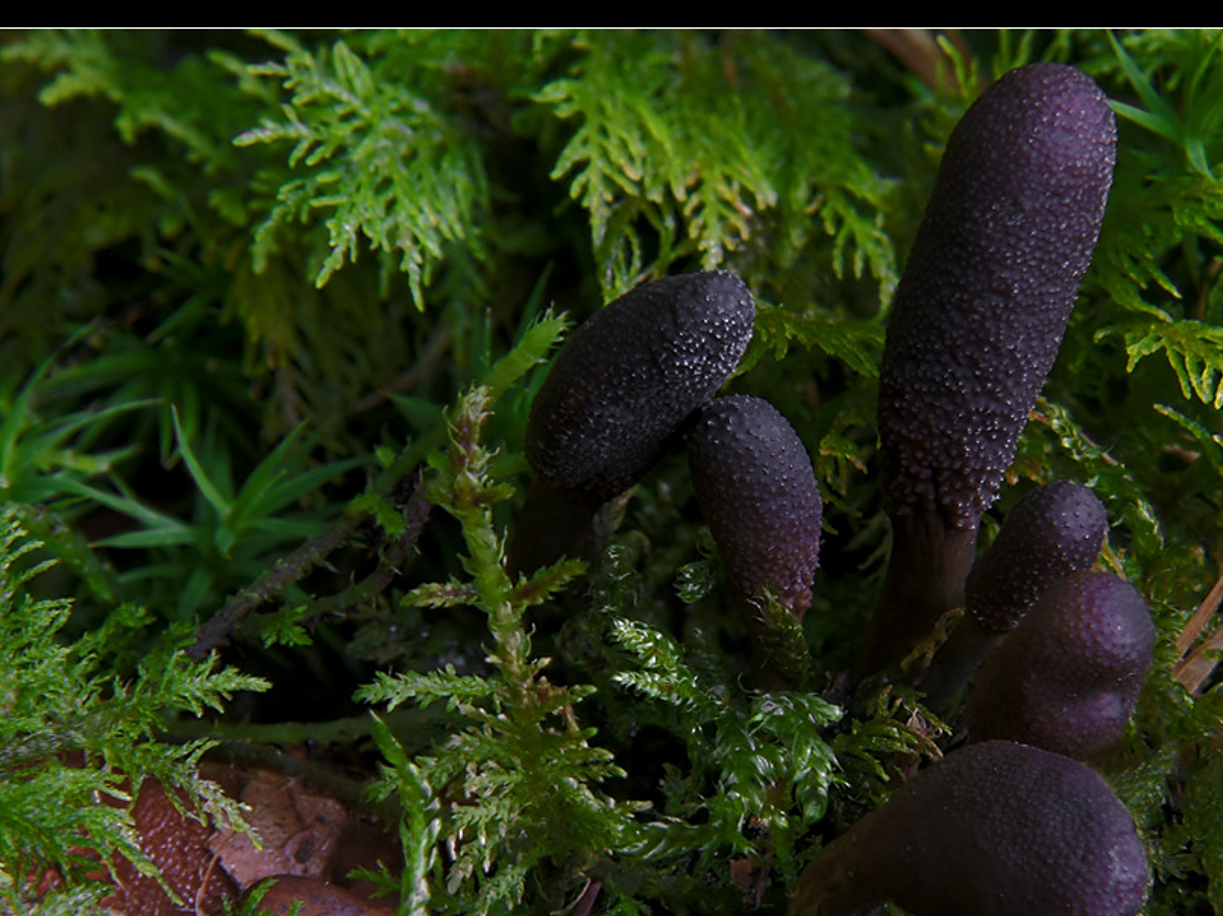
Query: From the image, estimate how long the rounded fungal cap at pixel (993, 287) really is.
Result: Roughly 2.0 cm.
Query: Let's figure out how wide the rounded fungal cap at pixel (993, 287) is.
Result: Roughly 0.7 cm.
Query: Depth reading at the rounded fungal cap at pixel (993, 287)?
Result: Roughly 6.2 cm.
